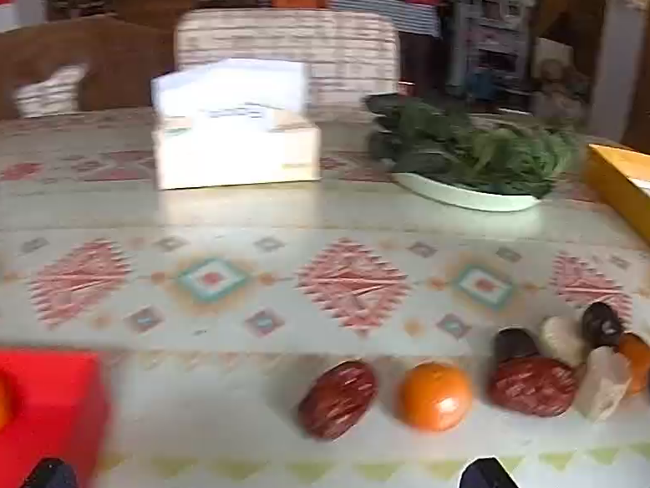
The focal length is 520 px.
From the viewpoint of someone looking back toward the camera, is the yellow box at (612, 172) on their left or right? Left
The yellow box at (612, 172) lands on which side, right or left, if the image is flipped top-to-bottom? Right
